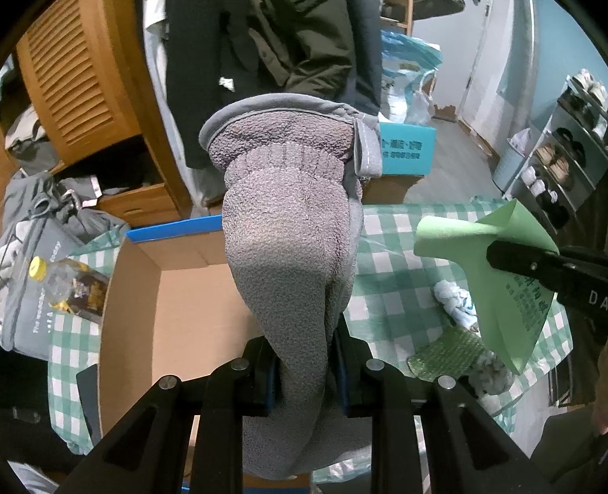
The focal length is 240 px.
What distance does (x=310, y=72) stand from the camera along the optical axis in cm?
39.8

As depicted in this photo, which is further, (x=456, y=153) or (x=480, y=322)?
(x=456, y=153)

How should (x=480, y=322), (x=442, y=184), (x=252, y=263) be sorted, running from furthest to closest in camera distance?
(x=442, y=184)
(x=480, y=322)
(x=252, y=263)

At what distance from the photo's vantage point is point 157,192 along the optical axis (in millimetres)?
691

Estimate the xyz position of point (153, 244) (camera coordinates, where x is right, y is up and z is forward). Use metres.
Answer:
(-0.215, 0.006, 0.294)

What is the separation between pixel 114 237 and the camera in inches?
18.44

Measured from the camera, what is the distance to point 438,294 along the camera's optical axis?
324 mm

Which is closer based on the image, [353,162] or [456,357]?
[353,162]

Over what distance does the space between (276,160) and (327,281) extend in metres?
0.047

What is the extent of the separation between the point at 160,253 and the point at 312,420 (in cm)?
32.6

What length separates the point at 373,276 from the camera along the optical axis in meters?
0.350

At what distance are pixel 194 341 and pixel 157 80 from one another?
58.5 cm

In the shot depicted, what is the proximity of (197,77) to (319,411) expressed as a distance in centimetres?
56.3

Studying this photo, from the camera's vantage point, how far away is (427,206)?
411 mm

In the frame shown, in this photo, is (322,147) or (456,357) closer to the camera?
(322,147)

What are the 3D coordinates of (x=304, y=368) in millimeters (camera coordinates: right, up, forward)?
(0, -43, 77)

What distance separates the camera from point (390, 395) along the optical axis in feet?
0.192

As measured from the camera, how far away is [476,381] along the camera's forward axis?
0.214 meters

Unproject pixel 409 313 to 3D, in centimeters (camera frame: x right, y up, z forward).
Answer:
(15.7, -9.8, 32.3)

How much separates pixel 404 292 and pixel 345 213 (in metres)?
0.298

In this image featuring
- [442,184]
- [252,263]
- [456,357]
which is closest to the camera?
[252,263]

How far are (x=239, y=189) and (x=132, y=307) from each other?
11.60 inches

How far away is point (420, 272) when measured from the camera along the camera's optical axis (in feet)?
1.182
